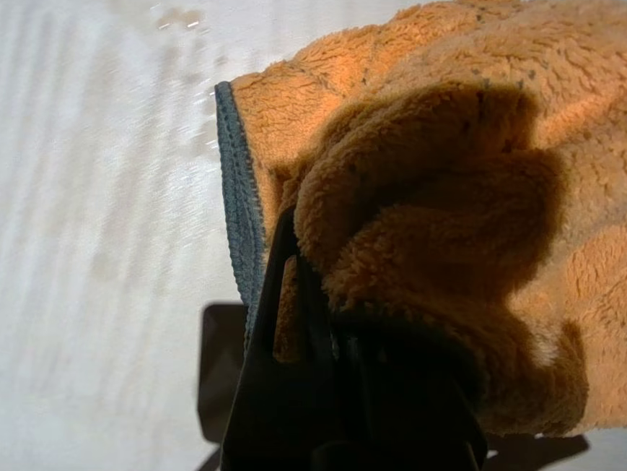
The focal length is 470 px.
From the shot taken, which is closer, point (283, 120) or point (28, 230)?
point (283, 120)

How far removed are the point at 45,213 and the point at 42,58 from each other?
0.053 meters

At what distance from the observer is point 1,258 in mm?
162

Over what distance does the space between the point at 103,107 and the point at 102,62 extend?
0.015 m

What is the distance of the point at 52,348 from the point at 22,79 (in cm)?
9.6

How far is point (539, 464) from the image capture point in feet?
0.538

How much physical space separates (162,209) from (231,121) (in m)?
0.047

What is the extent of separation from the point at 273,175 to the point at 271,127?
1.3 centimetres

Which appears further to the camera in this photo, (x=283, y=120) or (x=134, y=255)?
(x=134, y=255)

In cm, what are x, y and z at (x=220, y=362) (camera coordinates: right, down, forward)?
(-3.4, 4.6, 16.6)

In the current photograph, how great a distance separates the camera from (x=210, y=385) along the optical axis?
0.168m

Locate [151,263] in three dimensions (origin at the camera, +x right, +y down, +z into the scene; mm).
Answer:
(-57, 10, 161)

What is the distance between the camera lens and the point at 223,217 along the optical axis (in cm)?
15.9

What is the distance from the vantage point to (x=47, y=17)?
0.151 metres

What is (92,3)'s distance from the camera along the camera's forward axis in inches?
5.92

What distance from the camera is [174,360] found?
0.166 metres

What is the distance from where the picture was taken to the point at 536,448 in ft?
0.535

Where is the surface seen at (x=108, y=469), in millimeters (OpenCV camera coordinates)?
(-79, 90, 173)

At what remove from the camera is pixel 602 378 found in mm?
145

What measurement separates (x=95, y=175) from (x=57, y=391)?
0.083 meters
